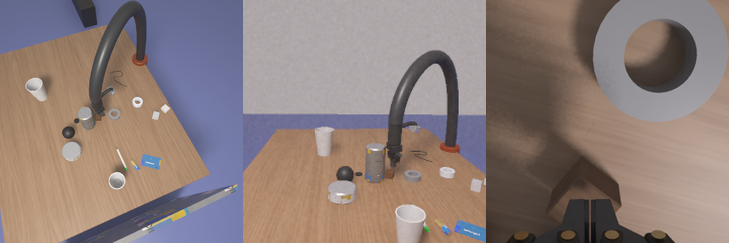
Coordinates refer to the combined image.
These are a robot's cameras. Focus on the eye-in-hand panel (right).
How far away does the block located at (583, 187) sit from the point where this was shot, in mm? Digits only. 146
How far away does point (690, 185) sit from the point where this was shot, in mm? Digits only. 176
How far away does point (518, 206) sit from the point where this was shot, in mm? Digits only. 177
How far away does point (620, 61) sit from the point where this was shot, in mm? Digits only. 139
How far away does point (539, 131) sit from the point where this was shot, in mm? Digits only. 166
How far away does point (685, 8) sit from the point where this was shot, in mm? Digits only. 135
